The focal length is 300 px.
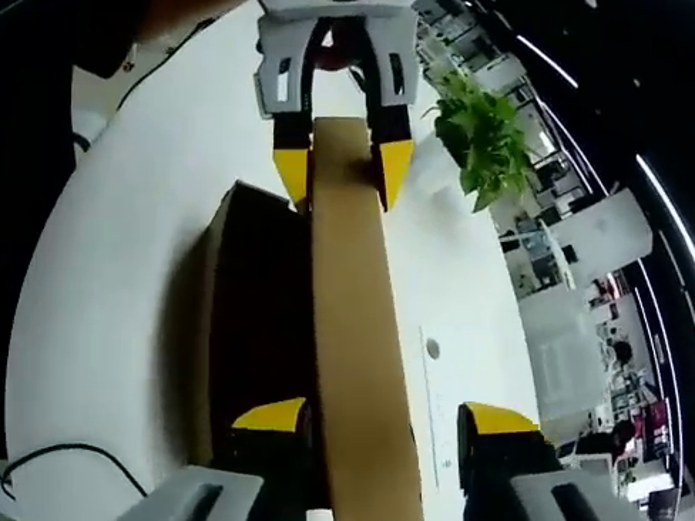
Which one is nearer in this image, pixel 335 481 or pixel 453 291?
pixel 335 481

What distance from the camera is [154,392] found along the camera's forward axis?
0.219 m

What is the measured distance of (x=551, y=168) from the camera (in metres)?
4.721

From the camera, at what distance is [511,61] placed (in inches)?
178.41

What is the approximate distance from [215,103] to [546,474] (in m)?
0.550

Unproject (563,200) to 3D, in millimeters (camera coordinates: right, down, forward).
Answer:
(4037, -1191, 4514)

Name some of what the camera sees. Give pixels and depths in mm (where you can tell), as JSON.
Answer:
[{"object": "lid", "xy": [358, 350], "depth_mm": 133}, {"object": "box", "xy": [251, 308]}, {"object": "table", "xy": [108, 279]}, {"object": "potted plant", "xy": [486, 137], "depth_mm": 578}]

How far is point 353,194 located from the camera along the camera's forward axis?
180 mm

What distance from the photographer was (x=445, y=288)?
0.625 metres

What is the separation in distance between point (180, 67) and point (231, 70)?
0.112 m

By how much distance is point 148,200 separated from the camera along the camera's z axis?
11.36 inches

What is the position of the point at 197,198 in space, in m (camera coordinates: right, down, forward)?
(-0.188, -0.077, 0.335)

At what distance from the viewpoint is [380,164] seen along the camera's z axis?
186 millimetres

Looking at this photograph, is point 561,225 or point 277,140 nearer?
point 277,140

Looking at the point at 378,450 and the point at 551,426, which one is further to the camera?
the point at 551,426

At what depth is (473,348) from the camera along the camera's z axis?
2.001 ft

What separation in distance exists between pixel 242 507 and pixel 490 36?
7142 mm

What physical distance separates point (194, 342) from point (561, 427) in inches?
125.22
